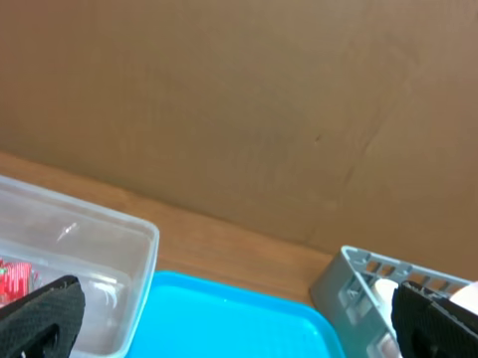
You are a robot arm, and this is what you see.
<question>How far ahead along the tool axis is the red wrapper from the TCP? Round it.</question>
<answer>16 cm.</answer>
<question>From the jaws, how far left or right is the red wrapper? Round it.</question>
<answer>Left by 23 cm.</answer>
